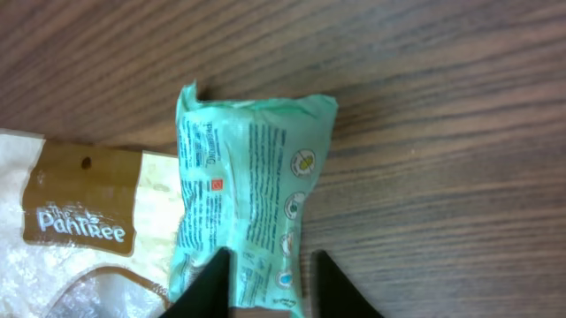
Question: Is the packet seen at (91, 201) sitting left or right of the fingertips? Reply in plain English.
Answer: Compared with the jaws, the packet seen at (91, 201) is off to the left.

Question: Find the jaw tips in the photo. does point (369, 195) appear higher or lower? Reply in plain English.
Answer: Point (369, 195) is higher in the photo.

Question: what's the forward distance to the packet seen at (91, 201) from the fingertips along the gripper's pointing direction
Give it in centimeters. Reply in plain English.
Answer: The axial distance from the jaws to the packet seen at (91, 201) is 6.7 centimeters.

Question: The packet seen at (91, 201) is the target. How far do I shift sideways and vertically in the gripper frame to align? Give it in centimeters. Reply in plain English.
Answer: The alignment correction needed for the packet seen at (91, 201) in gripper coordinates is 11.0 centimeters left and 2.1 centimeters down.

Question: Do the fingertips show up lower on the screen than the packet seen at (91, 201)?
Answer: Yes.

